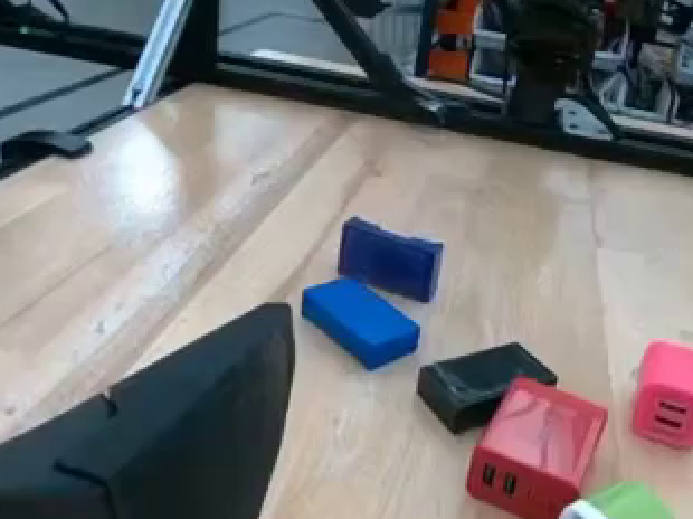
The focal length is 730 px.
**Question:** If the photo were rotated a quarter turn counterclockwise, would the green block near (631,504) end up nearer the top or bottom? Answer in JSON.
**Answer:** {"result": "top"}

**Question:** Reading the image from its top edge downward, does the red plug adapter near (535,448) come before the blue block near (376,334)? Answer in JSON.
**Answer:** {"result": "no"}

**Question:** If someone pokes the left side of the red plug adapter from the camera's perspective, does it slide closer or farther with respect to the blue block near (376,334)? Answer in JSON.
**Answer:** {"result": "farther"}

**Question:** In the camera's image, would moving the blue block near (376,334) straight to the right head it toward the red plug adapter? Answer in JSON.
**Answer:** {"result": "yes"}

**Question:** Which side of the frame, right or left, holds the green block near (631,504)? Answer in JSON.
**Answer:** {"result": "right"}

